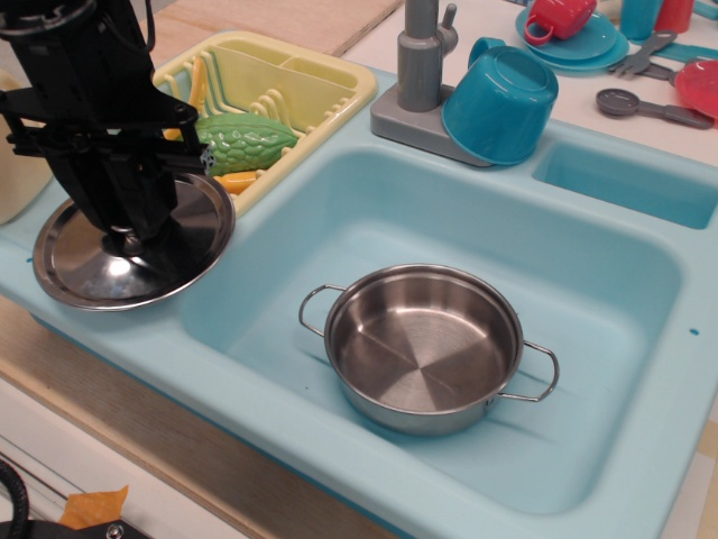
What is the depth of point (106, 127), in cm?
28.3
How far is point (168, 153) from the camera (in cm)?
29.2
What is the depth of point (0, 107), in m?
0.299
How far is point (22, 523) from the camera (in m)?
0.266
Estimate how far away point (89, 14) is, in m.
0.256
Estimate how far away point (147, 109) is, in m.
0.285
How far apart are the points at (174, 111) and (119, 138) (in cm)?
3.9
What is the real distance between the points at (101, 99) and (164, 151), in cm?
3.2
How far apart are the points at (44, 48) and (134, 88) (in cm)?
4.3
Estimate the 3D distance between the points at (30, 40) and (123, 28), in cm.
4.5
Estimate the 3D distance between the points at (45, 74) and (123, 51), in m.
0.034
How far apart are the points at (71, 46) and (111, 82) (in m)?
0.026
